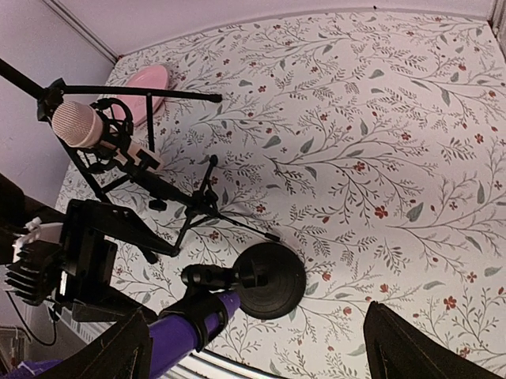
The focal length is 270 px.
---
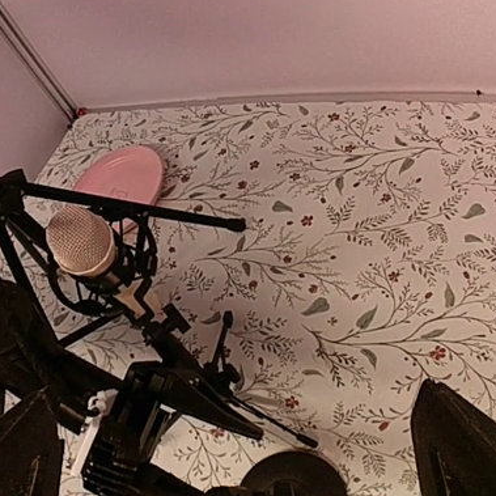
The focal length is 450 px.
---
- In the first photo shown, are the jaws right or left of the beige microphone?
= right
